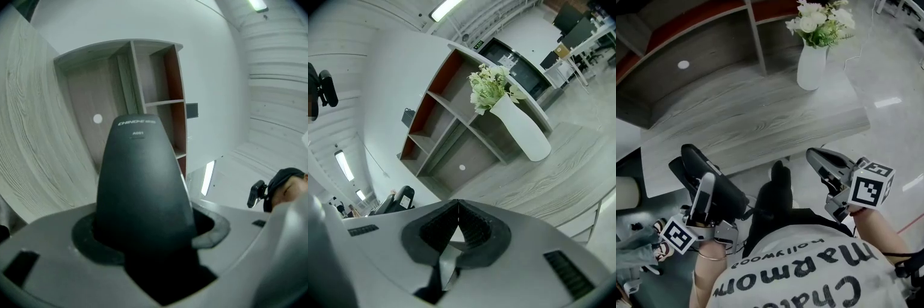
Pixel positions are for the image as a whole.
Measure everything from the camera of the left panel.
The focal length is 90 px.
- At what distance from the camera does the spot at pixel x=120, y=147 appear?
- roughly 0.096 metres
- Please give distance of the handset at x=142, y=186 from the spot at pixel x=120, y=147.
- roughly 0.049 metres
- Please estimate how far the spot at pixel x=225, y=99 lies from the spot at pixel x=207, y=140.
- roughly 0.470 metres
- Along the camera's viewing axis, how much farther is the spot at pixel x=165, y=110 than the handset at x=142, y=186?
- roughly 0.439 metres
